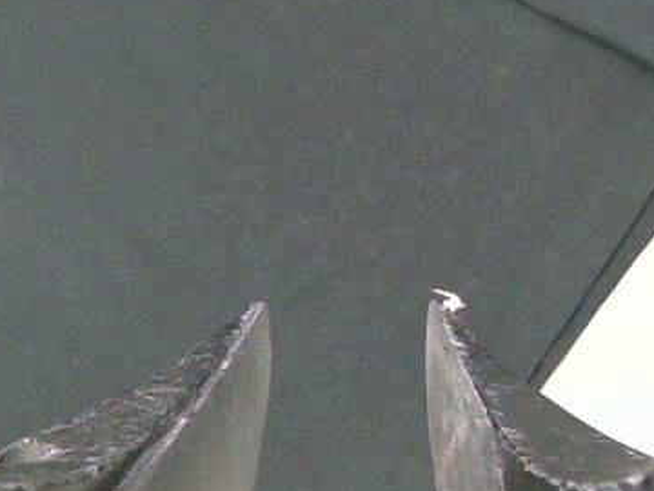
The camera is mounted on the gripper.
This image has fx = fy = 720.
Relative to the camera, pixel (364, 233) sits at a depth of 30.1 cm.
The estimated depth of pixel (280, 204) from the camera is 31.3 cm.
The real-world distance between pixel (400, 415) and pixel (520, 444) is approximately 22.2 cm.
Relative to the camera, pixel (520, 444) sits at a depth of 7.7 cm.
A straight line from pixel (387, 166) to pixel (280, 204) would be 5.0 cm long.
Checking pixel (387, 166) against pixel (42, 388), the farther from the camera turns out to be pixel (42, 388).
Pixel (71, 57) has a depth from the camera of 35.0 cm.
